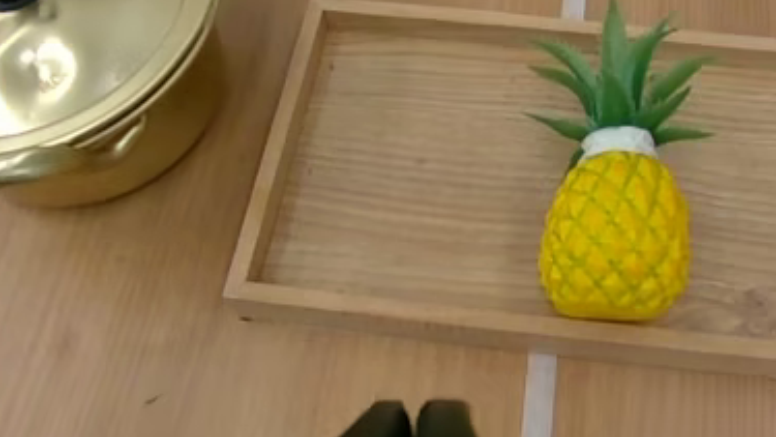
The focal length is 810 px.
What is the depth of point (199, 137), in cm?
38.9
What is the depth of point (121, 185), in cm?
36.2
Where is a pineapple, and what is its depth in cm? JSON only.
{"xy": [615, 255], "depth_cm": 29.1}
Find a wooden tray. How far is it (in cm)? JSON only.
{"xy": [408, 179], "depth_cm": 36.8}
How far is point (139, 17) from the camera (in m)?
0.33
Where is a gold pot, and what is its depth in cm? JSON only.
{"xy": [32, 59], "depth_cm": 32.0}
